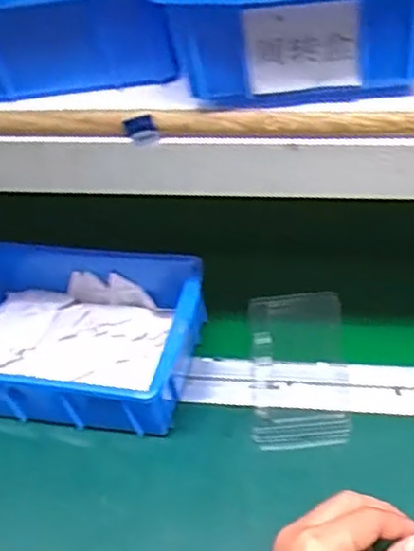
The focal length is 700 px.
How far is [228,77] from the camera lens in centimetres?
36.4

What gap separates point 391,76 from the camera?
14.04 inches

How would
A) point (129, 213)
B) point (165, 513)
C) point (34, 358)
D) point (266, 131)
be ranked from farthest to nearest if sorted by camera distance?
1. point (129, 213)
2. point (34, 358)
3. point (165, 513)
4. point (266, 131)

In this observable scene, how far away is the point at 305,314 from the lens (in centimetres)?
56.3

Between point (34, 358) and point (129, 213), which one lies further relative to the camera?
point (129, 213)

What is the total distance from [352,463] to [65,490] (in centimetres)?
21.1

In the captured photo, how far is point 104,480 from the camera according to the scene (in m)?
0.511

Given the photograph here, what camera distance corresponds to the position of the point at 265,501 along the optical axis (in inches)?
18.92

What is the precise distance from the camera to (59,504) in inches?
19.73

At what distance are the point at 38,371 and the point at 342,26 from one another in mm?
337

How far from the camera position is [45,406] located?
1.707 ft

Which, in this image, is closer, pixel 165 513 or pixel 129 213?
pixel 165 513

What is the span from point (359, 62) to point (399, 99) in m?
0.035

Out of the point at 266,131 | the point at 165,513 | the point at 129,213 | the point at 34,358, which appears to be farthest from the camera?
the point at 129,213

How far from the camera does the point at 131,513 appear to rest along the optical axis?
492 millimetres

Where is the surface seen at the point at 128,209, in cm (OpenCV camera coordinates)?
(-6.9, -5.6, 66.0)

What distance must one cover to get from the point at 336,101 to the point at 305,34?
4.3 cm

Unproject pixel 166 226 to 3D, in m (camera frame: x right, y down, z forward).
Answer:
(-0.036, -0.042, 0.667)

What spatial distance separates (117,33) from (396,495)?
12.73 inches

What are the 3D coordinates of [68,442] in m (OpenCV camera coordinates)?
(-0.106, 0.129, 0.538)

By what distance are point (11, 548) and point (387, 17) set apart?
0.409m

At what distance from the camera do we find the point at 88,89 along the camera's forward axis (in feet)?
1.344
